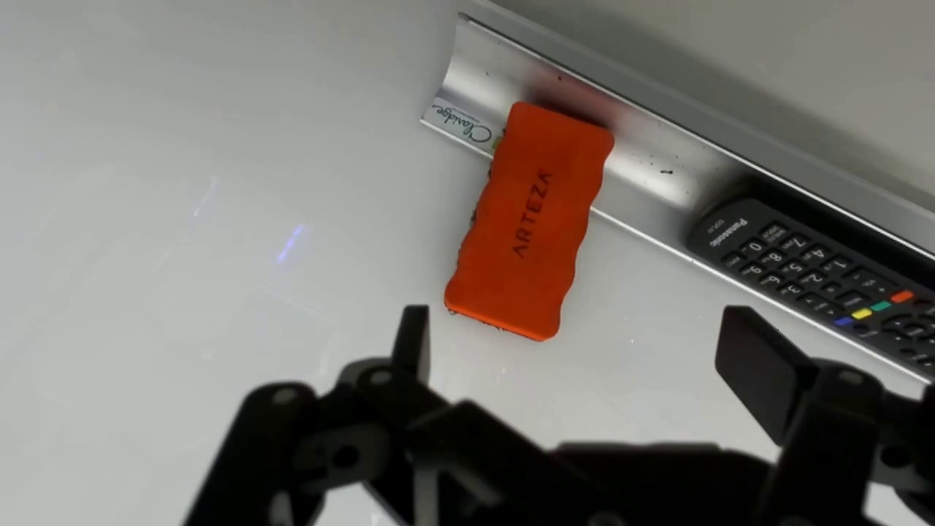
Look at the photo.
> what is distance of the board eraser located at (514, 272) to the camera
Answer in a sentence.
The estimated depth of the board eraser located at (514, 272) from the camera is 24.9 centimetres.
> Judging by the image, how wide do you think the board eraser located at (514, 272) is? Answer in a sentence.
Side to side, the width of the board eraser located at (514, 272) is about 5.3 centimetres.
